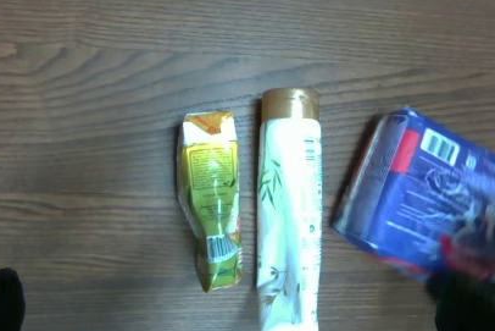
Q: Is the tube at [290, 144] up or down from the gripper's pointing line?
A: down
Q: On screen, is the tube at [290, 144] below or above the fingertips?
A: above
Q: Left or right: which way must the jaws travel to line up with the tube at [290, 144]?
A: right
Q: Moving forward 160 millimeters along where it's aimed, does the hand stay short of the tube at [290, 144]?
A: yes
